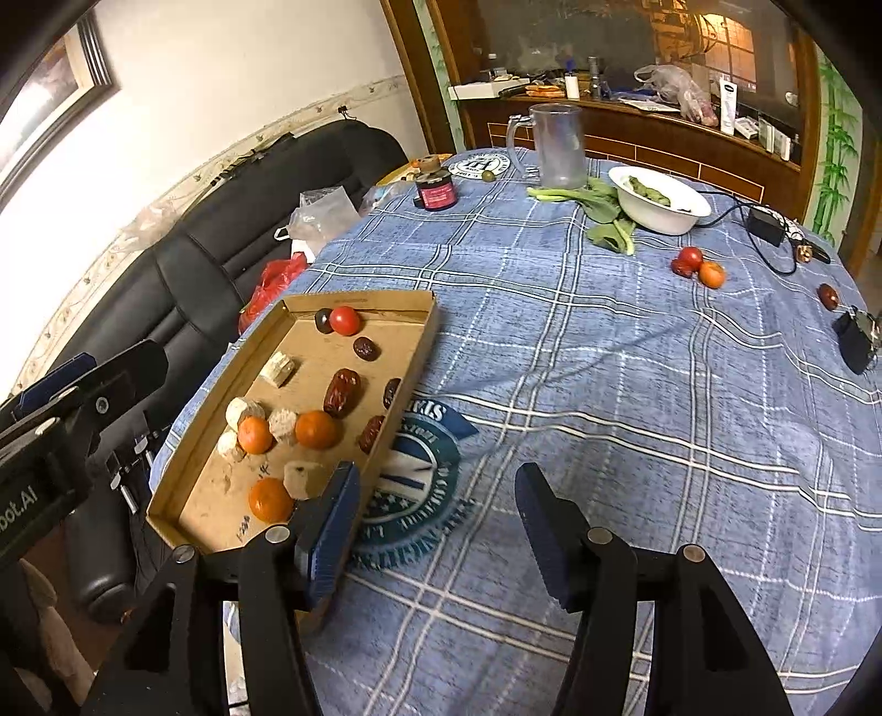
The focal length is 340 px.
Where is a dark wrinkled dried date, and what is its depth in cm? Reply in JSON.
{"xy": [372, 433], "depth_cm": 24.8}
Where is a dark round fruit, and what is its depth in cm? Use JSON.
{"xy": [323, 316], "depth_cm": 35.2}
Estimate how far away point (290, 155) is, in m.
0.962
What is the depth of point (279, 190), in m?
0.968
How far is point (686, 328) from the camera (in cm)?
24.8
